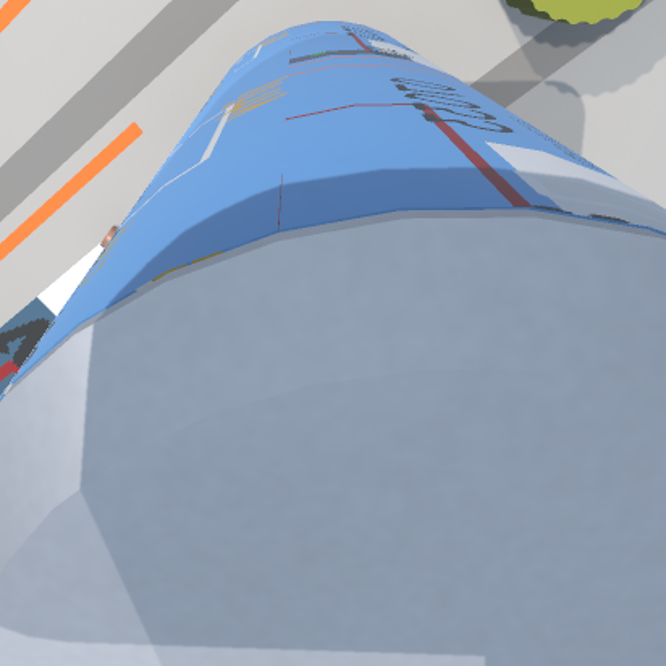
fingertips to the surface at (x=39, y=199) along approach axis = 5.5 cm
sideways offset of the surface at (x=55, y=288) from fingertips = 5.9 cm left
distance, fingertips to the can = 11.5 cm
